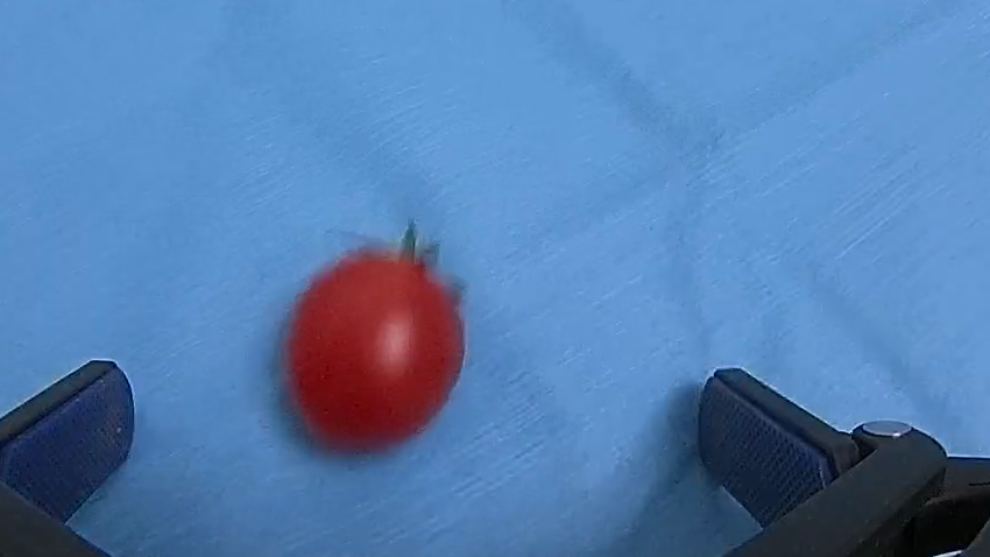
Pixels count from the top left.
Can the hand, opened 20 millimeters, get around the red cherry tomato at pixel x=376, y=347? -> Nope
Work out whether the red cherry tomato at pixel x=376, y=347 or the blue sheet at pixel x=776, y=42 is the more distant one. -> The blue sheet
